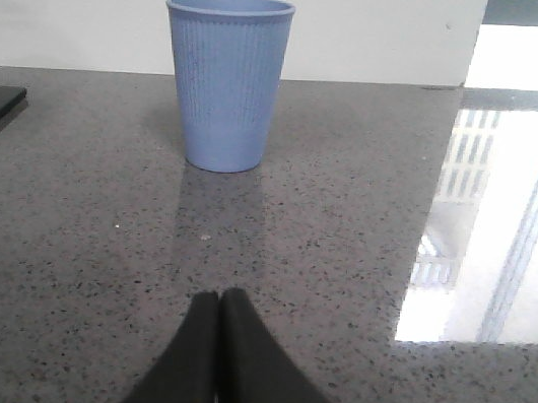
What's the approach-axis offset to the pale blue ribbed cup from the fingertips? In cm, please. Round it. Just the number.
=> 20
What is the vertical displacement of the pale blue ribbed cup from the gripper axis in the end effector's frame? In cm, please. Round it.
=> up by 3
